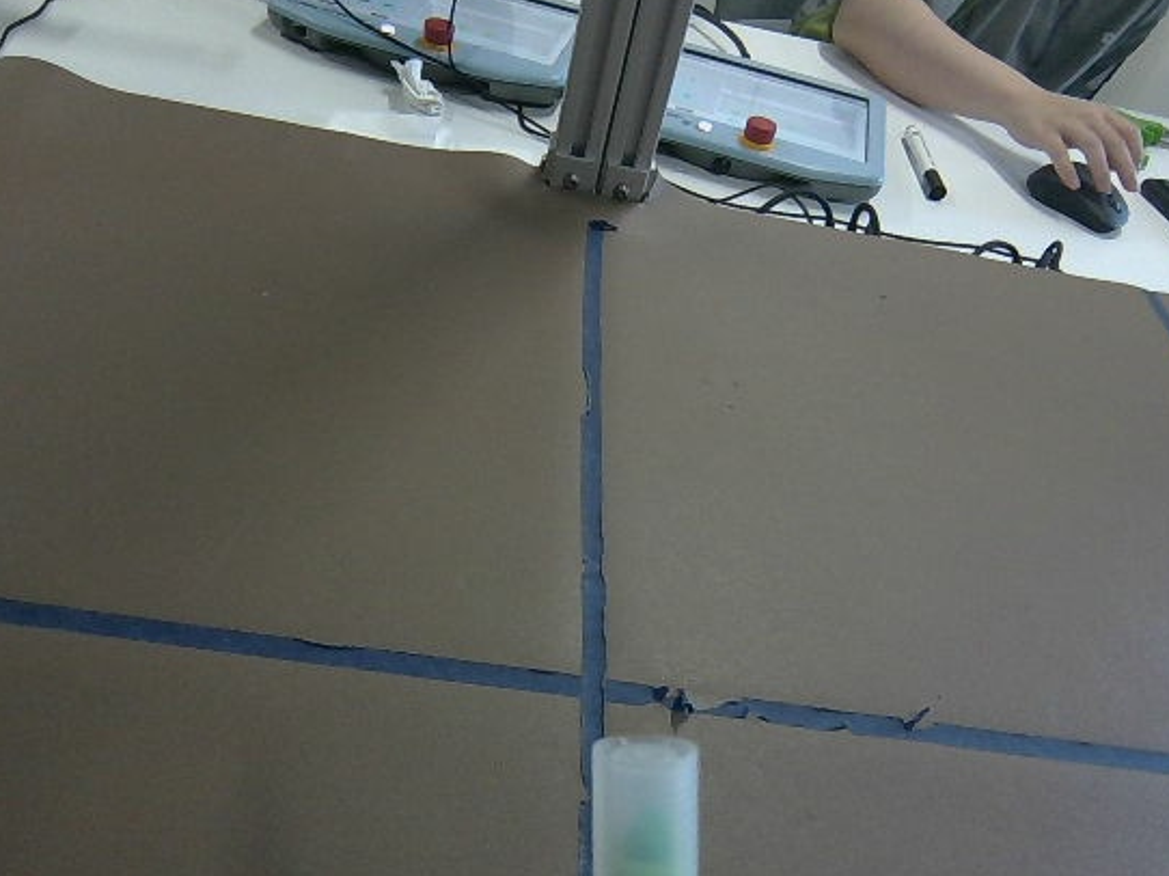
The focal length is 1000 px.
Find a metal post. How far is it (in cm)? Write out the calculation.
Position in the image: (602, 93)
Opposite edges: (568, 74), (669, 96)
Apparent span = √((669 - 568)² + (96 - 74)²) = 103 px
True span ≈ 6.1 cm
Depth = focal length × true span / apparent span = 1000 × 6.1 / 103 = 59.2 cm
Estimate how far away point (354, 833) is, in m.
0.323
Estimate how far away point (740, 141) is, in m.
0.930
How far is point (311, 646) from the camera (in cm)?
36.9
